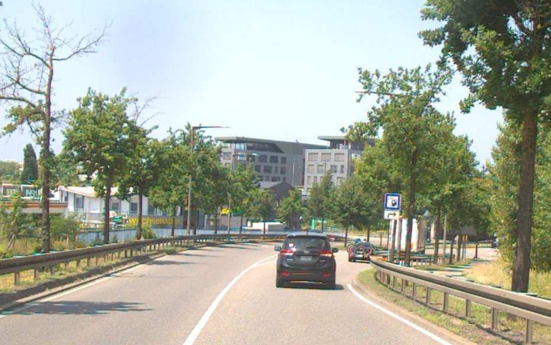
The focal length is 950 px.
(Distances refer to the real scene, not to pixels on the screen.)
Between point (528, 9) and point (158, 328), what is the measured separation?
300 inches

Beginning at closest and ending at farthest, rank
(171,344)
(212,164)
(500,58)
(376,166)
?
(171,344), (500,58), (376,166), (212,164)

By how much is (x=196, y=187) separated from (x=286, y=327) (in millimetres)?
61548

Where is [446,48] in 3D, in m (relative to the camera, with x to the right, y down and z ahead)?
(3.14, -2.15, 17.49)

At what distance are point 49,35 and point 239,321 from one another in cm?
1543

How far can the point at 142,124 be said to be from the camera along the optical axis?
138 ft

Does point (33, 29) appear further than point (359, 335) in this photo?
Yes

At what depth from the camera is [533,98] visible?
15185 millimetres

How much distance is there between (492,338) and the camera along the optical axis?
13849 mm

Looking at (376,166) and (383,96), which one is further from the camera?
(376,166)

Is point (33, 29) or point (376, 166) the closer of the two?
point (33, 29)

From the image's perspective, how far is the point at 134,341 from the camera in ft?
43.3

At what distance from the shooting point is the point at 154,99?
42523mm

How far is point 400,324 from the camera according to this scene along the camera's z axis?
54.4 feet

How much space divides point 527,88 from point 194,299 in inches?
371

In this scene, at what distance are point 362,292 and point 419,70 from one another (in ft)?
22.7

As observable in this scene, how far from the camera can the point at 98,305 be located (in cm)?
1908

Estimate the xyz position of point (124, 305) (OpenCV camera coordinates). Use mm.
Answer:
(-3042, 2566, 19282)

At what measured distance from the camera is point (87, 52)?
1132 inches

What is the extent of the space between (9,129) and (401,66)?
39.0 feet

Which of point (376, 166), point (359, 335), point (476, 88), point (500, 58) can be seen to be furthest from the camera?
point (376, 166)

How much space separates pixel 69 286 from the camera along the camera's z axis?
23.7 meters

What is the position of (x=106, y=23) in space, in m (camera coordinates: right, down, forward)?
(-5.16, -4.33, 29.71)
